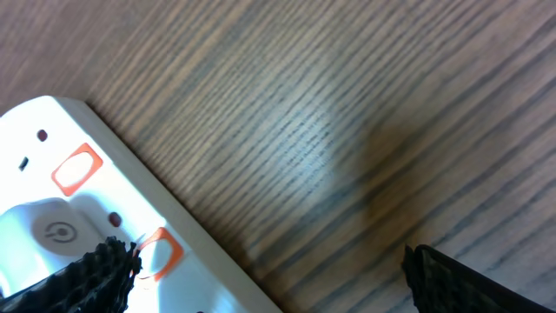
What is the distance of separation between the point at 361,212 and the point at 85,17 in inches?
6.92

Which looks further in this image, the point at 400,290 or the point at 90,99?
the point at 90,99

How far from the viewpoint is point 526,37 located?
10.0cm

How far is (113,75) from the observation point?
149 mm

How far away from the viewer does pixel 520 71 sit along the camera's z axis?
3.96 inches

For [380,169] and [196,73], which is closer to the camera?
[380,169]

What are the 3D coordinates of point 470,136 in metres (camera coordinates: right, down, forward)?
(0.073, -0.007, 0.105)

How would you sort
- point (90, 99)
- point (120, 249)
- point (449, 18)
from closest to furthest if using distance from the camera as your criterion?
point (120, 249) < point (449, 18) < point (90, 99)

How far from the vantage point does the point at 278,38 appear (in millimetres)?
124

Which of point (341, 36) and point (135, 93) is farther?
point (135, 93)

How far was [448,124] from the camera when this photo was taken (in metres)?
0.107

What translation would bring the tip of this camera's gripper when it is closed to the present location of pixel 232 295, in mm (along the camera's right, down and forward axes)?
(-17, 20, 16)

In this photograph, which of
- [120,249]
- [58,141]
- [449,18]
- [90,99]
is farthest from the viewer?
[90,99]

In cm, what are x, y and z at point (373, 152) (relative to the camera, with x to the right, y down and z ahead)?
(4.0, -0.1, 11.4)

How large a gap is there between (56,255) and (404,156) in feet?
0.420

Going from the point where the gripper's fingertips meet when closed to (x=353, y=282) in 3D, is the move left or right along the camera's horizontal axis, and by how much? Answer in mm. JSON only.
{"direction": "right", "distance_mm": 33}

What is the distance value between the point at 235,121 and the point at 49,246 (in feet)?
0.268

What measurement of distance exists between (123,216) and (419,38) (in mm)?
141

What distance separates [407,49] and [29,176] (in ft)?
0.579

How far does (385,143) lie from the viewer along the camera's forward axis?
4.44 inches

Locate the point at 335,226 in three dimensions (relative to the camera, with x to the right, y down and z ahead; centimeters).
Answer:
(2.5, 3.0, 11.8)

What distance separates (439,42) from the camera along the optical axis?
107mm

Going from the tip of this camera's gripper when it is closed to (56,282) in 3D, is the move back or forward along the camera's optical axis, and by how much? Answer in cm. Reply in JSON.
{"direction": "back", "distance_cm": 3.0}

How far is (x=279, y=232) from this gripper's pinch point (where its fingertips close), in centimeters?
3.0

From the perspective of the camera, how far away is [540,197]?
3.91 inches

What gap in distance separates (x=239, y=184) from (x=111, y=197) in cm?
5.5

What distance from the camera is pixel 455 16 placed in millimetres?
106
